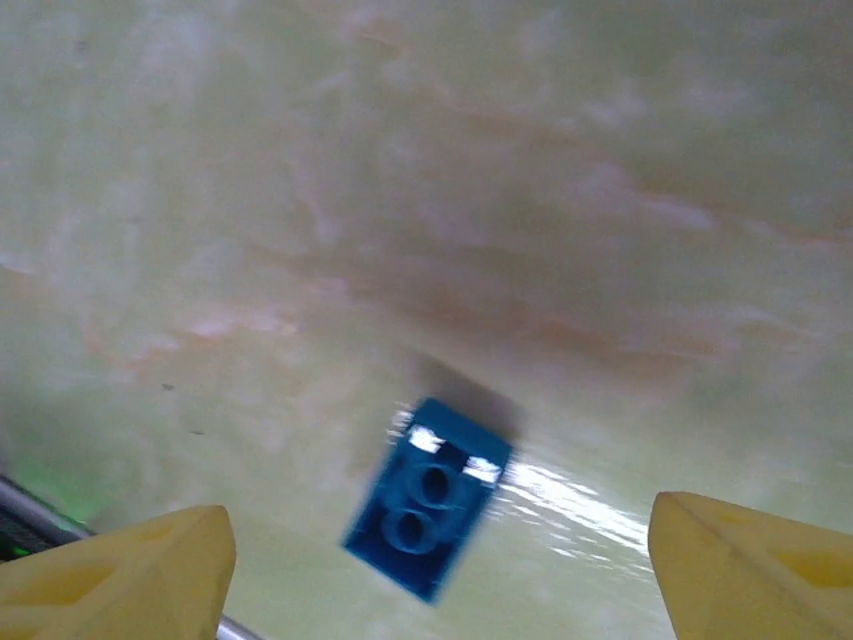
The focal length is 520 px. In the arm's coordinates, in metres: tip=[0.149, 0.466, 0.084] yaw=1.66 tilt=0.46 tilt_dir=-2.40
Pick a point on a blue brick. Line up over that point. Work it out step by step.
Blue brick: at (429, 496)
Spot straight below the gripper: (498, 431)
Gap right in the image ≈ -0.018 m
Gap up in the image ≈ -0.017 m
Image right, in the arm's axes = (cos(yaw), sin(yaw)) = (cos(1.66), sin(1.66)) = (-0.089, 0.996)
Image up, in the arm's axes = (-sin(yaw), cos(yaw)) = (-0.996, -0.089)
Move = gap right · image right + gap up · image up = -0.018 · (-0.089, 0.996) + (-0.017) · (-0.996, -0.089) = (0.019, -0.016) m
Goal = tip + move = (0.149, 0.466) + (0.019, -0.016) = (0.168, 0.450) m
Distance to move = √(0.019² + (-0.016)²) = 0.025 m
Lined up already (within 0.02 m)? 0.025 ≥ 0.02, so no
